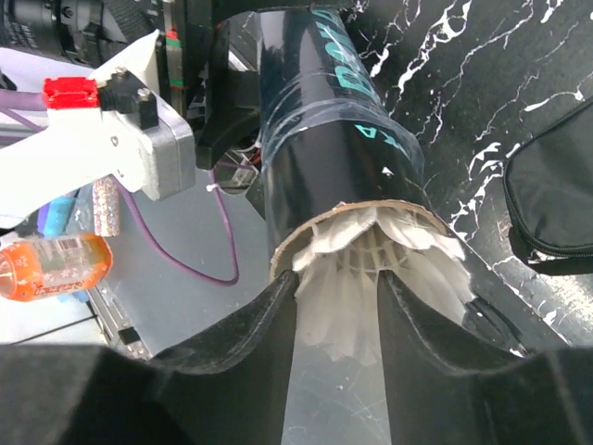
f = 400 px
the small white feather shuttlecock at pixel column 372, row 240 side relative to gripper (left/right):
Right.
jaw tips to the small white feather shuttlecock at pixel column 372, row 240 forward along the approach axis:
1.9 centimetres.
